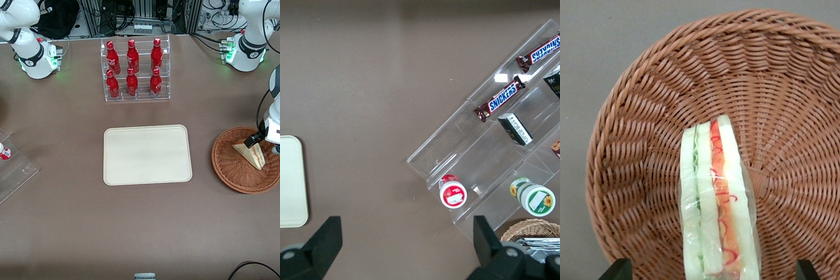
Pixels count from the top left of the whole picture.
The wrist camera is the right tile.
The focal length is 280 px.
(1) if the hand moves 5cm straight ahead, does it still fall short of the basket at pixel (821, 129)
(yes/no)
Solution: Yes
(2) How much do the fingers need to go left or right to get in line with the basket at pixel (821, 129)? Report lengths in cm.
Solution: Right 9.5cm
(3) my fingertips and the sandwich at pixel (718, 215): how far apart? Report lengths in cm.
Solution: 4.3cm
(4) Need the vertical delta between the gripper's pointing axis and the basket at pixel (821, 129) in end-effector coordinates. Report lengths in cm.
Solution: Up 7.9cm
